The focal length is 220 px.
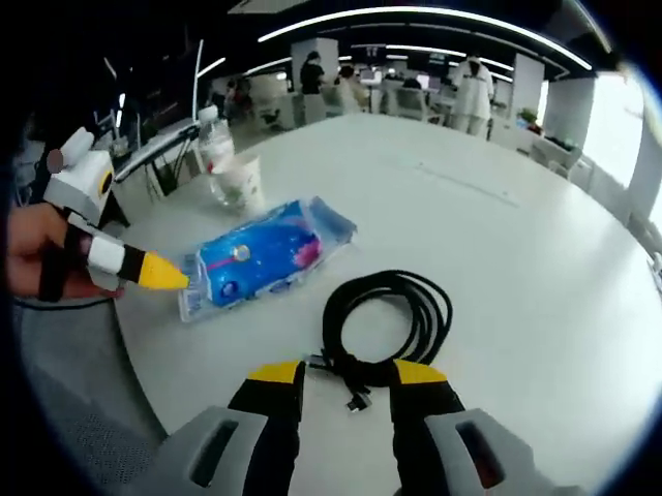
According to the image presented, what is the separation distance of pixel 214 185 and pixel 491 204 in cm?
49.5

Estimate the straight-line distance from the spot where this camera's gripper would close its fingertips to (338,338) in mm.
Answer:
44

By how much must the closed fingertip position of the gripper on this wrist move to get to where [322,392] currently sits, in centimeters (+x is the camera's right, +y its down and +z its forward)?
(-2.6, 5.0, 2.0)

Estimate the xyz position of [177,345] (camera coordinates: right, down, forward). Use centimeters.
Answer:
(-17.1, 9.2, 16.8)

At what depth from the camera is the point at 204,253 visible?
199 millimetres

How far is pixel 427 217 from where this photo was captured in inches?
11.55

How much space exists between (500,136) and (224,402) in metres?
3.289

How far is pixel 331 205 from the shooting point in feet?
1.057

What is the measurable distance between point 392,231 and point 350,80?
9.131 ft

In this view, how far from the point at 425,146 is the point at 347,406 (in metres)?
0.632

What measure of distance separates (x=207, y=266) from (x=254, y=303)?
6.5 cm

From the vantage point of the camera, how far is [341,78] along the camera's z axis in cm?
203.4

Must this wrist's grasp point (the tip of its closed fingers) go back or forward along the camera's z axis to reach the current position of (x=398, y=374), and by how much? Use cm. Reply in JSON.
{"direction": "back", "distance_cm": 4.4}

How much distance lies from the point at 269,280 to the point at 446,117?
2989 millimetres

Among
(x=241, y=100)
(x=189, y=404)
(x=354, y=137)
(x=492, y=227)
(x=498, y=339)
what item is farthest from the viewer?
(x=241, y=100)

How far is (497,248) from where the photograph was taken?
24.6 centimetres

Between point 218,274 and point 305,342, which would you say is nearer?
point 305,342

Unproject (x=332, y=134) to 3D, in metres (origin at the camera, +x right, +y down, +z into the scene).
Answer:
(-0.026, -0.392, 0.623)

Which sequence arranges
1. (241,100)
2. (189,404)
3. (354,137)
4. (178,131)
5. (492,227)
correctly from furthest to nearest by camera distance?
(241,100) > (354,137) > (178,131) > (492,227) > (189,404)

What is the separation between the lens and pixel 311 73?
7.460 feet

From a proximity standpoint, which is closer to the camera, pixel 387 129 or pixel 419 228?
pixel 419 228

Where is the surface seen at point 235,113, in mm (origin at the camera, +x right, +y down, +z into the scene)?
(-2154, -2958, 3386)

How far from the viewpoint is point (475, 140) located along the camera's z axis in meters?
0.660

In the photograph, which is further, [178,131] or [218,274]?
[178,131]

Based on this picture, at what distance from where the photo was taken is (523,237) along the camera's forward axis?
0.855 ft

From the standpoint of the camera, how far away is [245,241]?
0.226 m

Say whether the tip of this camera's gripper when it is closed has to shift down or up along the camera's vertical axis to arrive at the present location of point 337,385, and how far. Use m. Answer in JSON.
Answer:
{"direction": "down", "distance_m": 0.045}
